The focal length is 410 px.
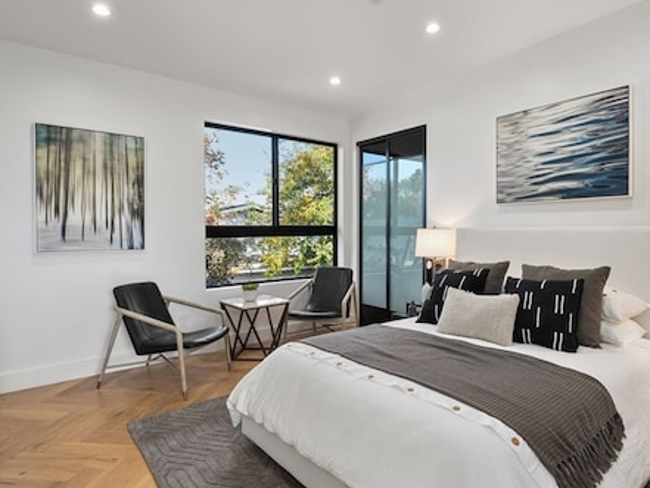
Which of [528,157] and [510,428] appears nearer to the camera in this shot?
[510,428]

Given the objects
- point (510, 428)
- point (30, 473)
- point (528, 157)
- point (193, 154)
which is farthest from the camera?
point (193, 154)

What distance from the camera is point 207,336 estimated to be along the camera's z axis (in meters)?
3.67

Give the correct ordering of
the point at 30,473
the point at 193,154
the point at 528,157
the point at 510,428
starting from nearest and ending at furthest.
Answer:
the point at 510,428, the point at 30,473, the point at 528,157, the point at 193,154

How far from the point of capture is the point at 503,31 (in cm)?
306

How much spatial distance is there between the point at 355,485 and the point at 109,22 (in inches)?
135

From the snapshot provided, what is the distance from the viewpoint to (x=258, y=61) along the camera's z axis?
3738 millimetres

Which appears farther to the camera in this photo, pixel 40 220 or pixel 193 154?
pixel 193 154

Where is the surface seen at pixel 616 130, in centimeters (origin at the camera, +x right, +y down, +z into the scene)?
(215, -84, 282)

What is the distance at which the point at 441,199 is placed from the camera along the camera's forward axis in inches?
167

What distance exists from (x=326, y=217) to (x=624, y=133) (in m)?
3.50

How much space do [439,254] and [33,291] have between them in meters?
3.56

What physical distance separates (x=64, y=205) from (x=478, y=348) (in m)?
3.55

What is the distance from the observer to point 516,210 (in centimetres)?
351

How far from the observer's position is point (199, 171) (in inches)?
175

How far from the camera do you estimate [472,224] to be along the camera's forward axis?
12.8 ft

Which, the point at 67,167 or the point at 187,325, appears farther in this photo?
the point at 187,325

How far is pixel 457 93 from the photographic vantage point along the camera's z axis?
13.2ft

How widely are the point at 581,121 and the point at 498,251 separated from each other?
3.97 ft

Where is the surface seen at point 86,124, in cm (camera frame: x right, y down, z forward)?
(-209, -106, 381)

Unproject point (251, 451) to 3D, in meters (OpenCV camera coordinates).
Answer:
(-0.42, 1.22, 2.49)

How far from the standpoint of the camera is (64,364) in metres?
3.77

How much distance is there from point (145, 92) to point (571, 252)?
406 cm
